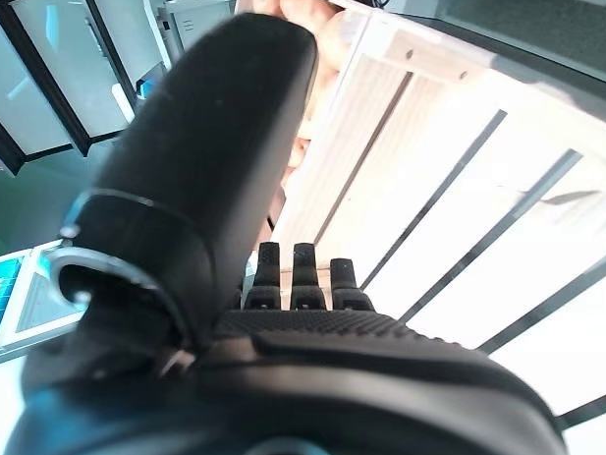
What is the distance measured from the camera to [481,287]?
318mm

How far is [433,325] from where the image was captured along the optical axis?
1.176 feet

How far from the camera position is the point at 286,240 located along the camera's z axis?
0.413 m

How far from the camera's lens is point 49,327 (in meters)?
1.072

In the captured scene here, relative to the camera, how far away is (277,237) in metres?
0.403

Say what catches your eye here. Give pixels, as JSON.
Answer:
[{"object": "pale wooden slatted crate", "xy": [461, 187]}]

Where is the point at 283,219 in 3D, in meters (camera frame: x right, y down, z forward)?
(-0.026, -0.009, 0.384)

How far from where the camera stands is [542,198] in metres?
0.274

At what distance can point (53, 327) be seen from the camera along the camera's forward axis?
42.30 inches

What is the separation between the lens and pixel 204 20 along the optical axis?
54.63 inches
